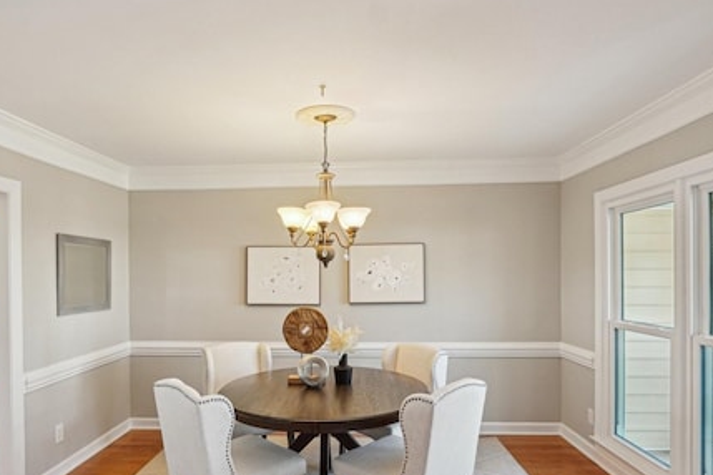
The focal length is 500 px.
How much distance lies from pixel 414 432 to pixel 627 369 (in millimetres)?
2169

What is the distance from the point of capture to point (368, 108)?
3061 millimetres

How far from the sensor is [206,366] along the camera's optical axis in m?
3.49

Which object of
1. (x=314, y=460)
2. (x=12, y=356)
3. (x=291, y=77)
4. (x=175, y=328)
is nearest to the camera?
(x=291, y=77)

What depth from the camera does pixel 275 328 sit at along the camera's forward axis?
14.9 ft

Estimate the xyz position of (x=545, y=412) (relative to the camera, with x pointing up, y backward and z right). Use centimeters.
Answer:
(-156, -449, 167)

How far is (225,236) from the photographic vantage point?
4.61 meters

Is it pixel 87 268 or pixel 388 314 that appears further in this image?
pixel 388 314

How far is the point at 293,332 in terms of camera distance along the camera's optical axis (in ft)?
11.5

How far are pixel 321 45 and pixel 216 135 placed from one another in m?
1.61

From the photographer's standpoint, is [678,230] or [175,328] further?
[175,328]

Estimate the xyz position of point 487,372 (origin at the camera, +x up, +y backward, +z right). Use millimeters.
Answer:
(-1222, -4527, 1165)

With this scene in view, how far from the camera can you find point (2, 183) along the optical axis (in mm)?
2978

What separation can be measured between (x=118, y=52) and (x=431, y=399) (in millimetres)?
2061

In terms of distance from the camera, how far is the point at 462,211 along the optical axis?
15.2 feet

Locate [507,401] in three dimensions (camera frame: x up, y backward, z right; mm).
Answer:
(-1468, -4502, 1338)

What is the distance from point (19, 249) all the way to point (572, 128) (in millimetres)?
3763

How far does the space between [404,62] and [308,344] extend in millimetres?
1971

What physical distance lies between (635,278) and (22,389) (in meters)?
4.19

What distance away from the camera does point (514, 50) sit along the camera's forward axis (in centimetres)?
234

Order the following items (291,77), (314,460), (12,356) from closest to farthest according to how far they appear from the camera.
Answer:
(291,77) < (12,356) < (314,460)

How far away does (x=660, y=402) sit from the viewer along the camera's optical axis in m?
3.28

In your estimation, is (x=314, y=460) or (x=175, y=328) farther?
(x=175, y=328)
